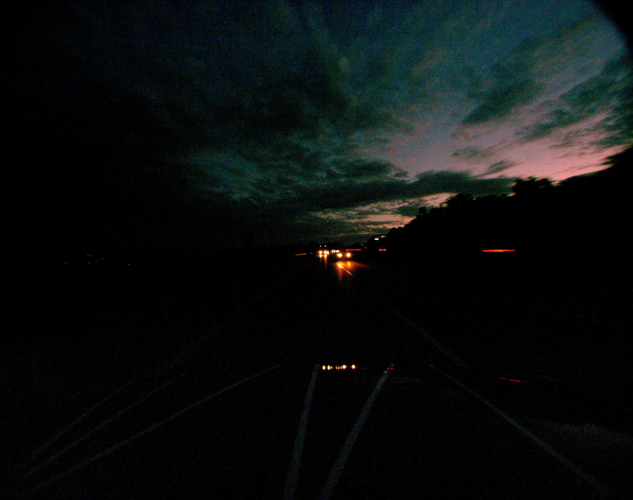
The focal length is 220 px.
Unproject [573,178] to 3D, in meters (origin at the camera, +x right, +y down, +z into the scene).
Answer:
(46.28, -13.30, 40.18)

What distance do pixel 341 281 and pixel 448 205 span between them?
205 feet

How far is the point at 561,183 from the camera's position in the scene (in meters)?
41.7

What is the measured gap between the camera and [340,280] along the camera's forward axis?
11.9 meters

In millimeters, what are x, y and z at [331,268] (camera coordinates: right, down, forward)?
(1243, 1393, 19686)

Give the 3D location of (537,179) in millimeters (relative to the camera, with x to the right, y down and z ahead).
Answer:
(40048, -13325, 40440)

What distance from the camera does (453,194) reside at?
203 ft

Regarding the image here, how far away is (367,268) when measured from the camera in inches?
698

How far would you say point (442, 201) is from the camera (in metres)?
64.7

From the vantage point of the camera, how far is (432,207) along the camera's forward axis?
255 ft

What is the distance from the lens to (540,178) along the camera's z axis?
127 feet

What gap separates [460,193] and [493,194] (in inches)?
367

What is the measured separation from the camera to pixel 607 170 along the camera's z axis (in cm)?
2754

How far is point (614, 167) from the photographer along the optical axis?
2623cm

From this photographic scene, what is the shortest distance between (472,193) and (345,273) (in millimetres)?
61625
